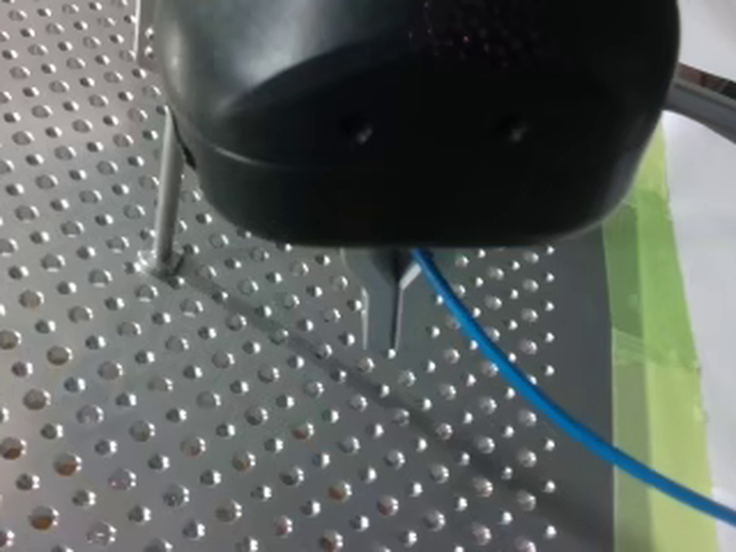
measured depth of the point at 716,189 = 48 centimetres
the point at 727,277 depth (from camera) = 43 centimetres
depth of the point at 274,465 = 27 centimetres
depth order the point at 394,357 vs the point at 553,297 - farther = the point at 553,297
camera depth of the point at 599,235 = 41 centimetres
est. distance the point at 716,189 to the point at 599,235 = 12 centimetres
